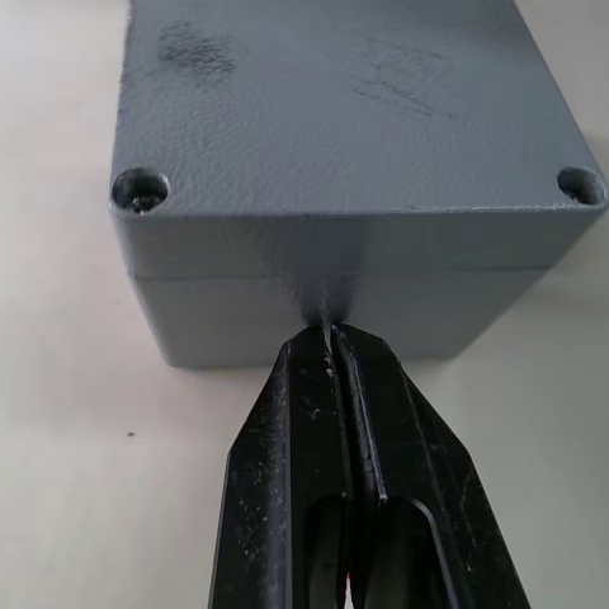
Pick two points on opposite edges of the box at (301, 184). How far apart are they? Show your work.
Physical size ≈ 7.4 cm
Endpoints: (111, 184), (605, 184)
Size in pixels = 605 − 111 = 494 px
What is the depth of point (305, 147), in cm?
7.5
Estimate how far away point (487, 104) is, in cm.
8.3
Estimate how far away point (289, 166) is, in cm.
7.3
